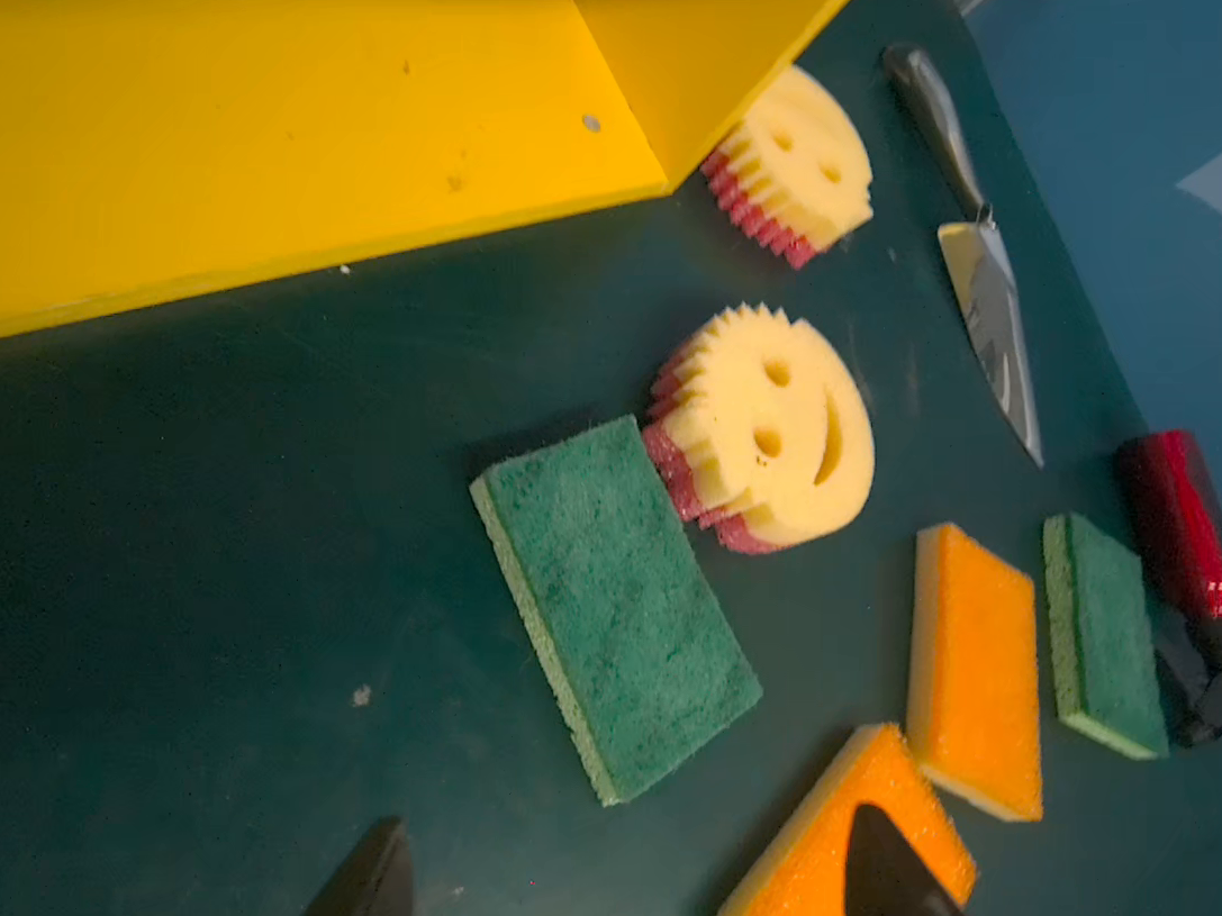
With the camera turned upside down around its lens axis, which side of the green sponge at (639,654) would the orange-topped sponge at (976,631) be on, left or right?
left

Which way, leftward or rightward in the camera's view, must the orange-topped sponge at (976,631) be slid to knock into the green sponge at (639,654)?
leftward

